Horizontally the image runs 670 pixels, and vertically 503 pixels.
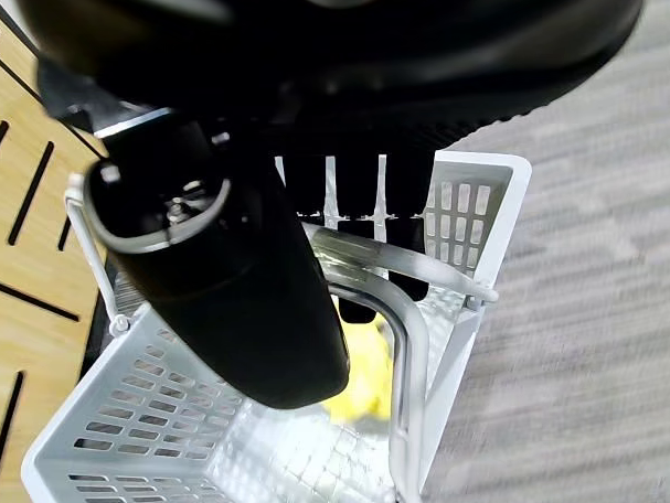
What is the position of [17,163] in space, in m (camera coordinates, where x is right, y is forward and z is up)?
(-0.655, 0.668, 0.181)

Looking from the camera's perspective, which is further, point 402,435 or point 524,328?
point 524,328

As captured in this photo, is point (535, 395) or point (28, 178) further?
point (28, 178)

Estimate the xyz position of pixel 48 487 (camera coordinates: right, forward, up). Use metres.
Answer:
(-0.224, 0.246, -0.184)

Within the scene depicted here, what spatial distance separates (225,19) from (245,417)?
471 mm

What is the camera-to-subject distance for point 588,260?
654mm

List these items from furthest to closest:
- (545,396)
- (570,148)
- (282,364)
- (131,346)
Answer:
(570,148) → (545,396) → (131,346) → (282,364)

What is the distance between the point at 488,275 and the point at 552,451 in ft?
1.460

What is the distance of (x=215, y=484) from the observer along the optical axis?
391 mm

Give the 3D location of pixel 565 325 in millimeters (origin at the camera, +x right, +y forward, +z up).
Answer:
(415, 599, -134)

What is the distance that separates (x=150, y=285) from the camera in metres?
0.060

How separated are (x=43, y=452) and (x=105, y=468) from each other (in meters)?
0.064

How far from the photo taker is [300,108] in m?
0.054

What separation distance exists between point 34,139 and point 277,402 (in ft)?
3.132

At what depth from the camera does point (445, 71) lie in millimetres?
48

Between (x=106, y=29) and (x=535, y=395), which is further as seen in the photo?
(x=535, y=395)

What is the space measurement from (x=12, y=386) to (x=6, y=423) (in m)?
0.057

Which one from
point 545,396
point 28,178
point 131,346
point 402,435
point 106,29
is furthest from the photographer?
point 28,178

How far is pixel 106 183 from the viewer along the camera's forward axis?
0.062 m

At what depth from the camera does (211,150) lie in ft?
0.195

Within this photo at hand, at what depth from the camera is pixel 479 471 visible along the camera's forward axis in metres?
0.514

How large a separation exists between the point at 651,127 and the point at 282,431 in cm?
102.2

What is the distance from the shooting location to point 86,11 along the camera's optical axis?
40mm
